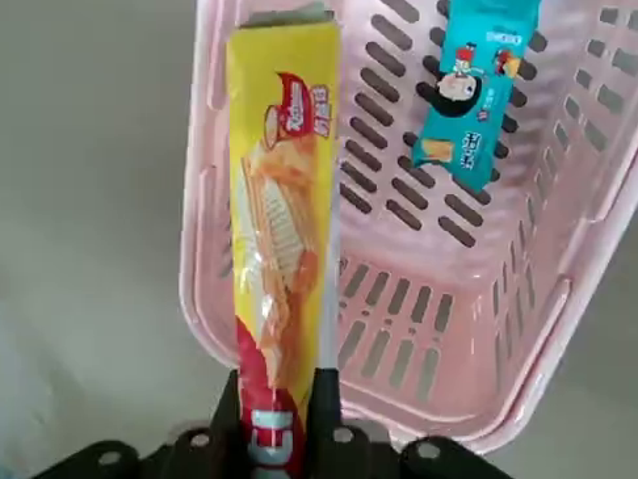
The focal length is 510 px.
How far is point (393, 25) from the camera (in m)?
0.345
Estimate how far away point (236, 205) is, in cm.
12.8
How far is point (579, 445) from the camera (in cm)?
41.3
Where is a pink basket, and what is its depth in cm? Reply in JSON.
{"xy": [466, 288], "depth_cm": 38.8}
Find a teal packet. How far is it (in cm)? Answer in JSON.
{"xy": [492, 22], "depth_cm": 29.5}
